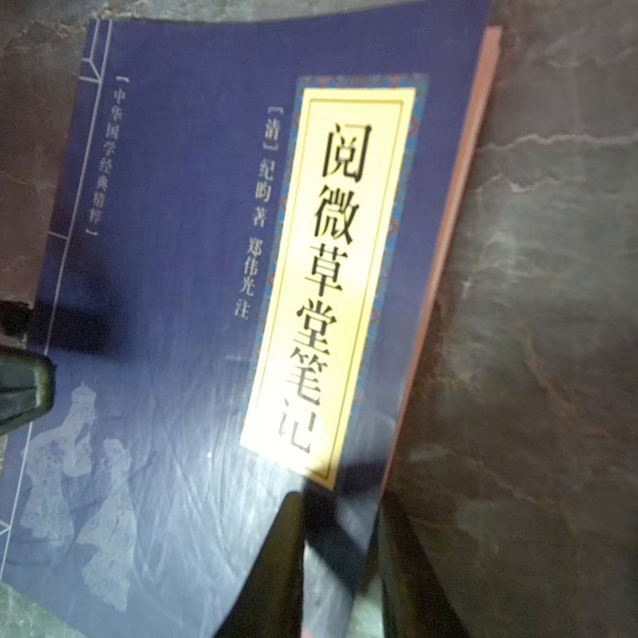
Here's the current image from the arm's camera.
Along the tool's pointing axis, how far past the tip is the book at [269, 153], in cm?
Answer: 4.6
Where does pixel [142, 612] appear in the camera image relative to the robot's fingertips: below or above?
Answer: below
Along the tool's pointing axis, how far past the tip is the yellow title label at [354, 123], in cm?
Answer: 3.8
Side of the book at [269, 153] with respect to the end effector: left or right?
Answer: left
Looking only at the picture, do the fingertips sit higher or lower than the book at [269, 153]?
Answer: lower
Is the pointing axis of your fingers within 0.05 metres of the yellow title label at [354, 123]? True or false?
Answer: false
